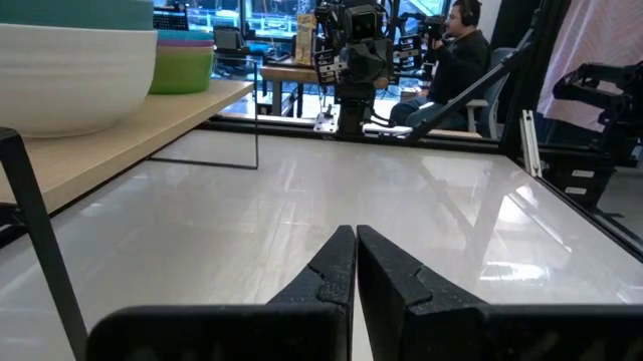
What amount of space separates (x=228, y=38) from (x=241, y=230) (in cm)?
380.9

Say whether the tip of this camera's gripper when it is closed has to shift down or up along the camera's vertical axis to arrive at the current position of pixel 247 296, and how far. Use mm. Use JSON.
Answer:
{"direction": "down", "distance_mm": 94}

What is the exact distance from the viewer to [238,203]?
0.479 metres

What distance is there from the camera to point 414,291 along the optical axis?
0.208 feet

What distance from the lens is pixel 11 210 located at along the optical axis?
5.84 inches

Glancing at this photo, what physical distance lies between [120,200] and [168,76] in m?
0.204

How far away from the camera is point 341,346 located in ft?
0.124

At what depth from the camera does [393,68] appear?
1.854 feet

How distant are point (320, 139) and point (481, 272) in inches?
19.05

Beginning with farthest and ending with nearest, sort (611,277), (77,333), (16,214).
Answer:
(611,277) → (77,333) → (16,214)

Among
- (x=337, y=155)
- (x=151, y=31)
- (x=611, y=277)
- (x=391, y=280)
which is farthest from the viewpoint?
(x=337, y=155)

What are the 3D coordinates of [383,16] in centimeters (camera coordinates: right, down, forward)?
(9.8, -28.0, 54.1)

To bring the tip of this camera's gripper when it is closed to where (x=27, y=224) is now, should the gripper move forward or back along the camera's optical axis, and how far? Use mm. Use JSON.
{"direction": "forward", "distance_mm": 42}

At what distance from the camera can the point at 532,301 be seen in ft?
1.099

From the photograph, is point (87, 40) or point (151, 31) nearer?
point (87, 40)

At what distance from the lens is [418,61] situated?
0.578 meters

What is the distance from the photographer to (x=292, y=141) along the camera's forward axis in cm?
74.0

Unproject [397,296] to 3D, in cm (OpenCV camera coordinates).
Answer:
(1.4, 2.2, 6.4)

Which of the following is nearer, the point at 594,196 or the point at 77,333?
the point at 77,333

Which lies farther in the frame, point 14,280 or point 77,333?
point 14,280

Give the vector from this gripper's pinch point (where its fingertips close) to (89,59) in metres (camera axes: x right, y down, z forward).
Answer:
(-0.164, -0.100, 0.101)

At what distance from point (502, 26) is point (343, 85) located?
2755mm

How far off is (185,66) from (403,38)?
0.364 m

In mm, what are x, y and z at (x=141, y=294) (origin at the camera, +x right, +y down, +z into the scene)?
(-178, 108, 314)

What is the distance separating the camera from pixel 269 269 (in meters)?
0.360

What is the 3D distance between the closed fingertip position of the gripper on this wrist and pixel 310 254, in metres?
0.284
